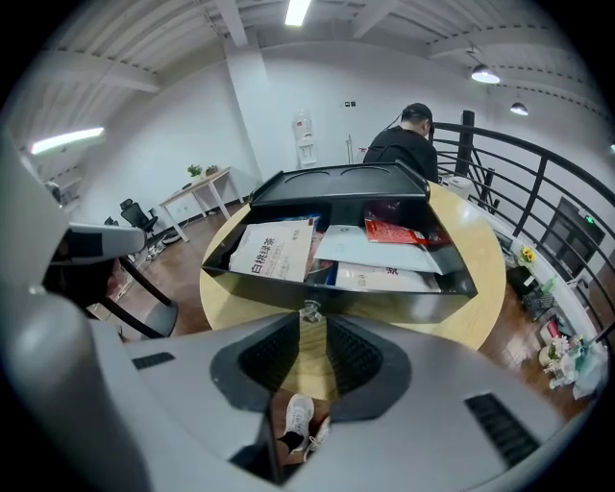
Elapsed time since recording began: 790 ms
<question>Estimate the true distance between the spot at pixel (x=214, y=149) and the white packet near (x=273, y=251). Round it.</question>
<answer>302 cm</answer>
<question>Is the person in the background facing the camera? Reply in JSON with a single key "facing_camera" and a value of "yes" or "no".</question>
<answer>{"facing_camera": "no"}</answer>
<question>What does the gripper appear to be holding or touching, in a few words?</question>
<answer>The black box's front latch</answer>
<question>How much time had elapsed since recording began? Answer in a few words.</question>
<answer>790 ms</answer>
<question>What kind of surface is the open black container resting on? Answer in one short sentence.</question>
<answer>It is resting on a round, light wooden table.</answer>
